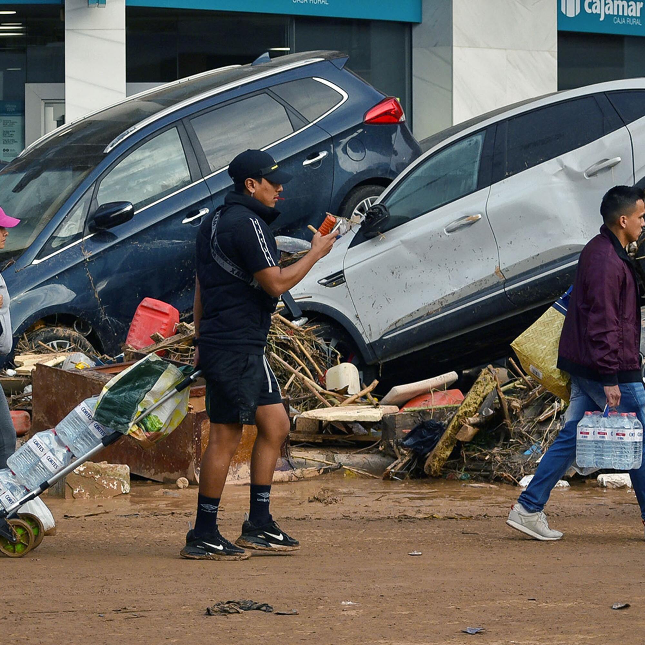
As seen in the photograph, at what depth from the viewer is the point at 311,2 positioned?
3262 centimetres

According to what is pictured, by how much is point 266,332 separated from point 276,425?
18.2 inches

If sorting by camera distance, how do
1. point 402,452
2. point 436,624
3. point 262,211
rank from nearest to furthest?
point 436,624
point 262,211
point 402,452

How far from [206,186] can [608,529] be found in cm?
752

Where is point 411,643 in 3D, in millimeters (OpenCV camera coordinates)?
(284, 1026, 7520)

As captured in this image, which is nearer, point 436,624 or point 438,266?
point 436,624

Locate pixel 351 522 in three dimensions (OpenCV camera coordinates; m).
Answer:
(0.16, 1.08, 12.66)

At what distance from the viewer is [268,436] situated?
10.7 m

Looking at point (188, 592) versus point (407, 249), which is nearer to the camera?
point (188, 592)

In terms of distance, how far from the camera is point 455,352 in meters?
17.5

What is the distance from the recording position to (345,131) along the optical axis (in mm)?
20234

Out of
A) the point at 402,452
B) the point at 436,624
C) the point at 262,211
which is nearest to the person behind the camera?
the point at 436,624

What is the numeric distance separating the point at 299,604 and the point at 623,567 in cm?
202

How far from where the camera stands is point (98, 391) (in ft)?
50.1

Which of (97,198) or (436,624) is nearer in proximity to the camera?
(436,624)

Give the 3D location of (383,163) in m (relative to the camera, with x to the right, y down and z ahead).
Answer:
(0.54, -1.39, 20.64)

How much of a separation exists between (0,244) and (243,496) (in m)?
3.73

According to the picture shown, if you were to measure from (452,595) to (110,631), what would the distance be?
1.62 meters

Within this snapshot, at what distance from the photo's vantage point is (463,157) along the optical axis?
17359mm

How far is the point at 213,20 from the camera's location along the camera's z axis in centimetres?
3209

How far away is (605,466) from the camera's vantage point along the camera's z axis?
445 inches

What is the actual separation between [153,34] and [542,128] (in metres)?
15.9

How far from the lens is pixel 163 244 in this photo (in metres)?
18.6
